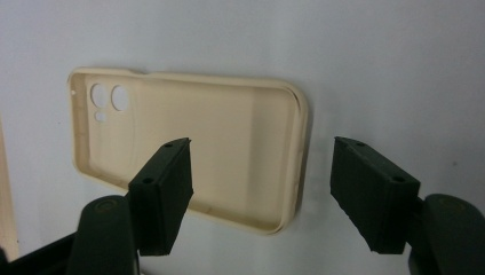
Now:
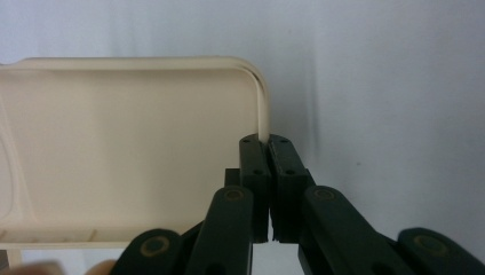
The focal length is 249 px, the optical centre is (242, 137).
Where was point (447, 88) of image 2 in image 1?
out of view
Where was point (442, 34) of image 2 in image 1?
out of view
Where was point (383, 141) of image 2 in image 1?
[475, 144]
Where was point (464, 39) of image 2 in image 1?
out of view
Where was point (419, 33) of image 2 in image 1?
out of view
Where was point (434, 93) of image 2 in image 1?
out of view
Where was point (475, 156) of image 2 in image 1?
out of view
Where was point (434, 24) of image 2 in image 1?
out of view
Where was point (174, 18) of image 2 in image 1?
out of view
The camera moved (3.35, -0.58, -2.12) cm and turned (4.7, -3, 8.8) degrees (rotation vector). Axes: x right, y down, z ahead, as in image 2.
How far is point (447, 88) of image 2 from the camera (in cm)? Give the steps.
Same point in image 1: out of view, so can't triangulate
Depth by eye ≈ 10.4 cm
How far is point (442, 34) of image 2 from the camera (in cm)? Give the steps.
Same point in image 1: out of view, so can't triangulate
Depth by eye ≈ 10.2 cm
